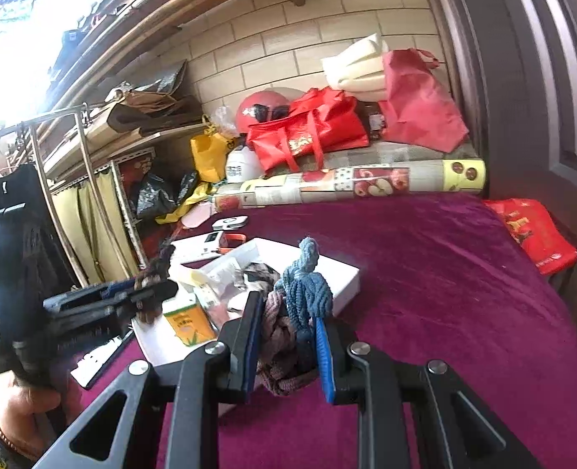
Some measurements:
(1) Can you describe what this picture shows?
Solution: A black gripper holds a blue and brown knotted rope above a purple cloth, with a white box of assorted items behind it, another black gripper at the left, and bags and a patterned roll in the background.
(2) Estimate depth: pixel 478,365.
Solution: Around 19.9 centimetres
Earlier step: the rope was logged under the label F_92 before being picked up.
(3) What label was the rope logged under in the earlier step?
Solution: F_92
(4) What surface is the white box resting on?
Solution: It is resting on a surface covered with a purple cloth.
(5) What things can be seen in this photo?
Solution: There is a knotted rope, a white box of items, black grippers, a purple cloth, a patterned roll, red bags, a yellow bag and metal racks.
